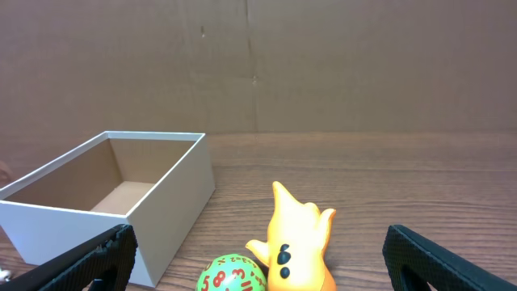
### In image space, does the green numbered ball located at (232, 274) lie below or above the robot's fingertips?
below

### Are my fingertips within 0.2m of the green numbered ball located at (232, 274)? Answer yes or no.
yes

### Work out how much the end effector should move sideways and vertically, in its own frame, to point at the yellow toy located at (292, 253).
1.3in to the right / 4.6in down

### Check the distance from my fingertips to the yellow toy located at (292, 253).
6.3in

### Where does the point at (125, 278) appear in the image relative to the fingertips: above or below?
below

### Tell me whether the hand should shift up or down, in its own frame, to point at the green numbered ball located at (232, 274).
down

